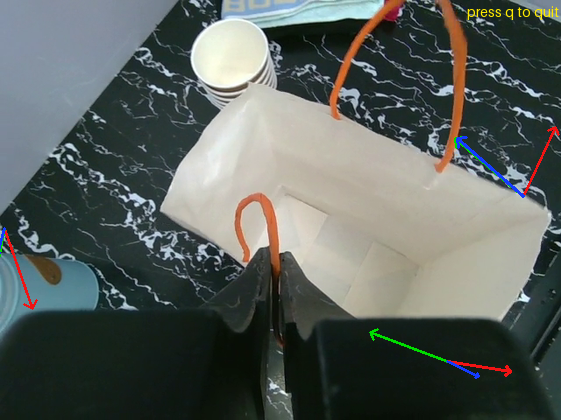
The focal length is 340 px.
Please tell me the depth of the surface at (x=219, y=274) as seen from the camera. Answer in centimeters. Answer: 48.3
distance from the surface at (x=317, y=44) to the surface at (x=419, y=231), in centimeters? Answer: 36.2
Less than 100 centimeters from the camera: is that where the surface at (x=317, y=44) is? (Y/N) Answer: Y
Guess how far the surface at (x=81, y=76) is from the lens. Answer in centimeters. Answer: 53.1
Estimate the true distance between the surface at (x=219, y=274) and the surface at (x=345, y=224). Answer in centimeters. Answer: 18.9
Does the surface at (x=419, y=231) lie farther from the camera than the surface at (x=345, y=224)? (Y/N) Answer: N
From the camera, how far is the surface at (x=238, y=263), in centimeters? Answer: 48.4
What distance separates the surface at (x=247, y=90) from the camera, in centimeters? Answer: 25.3
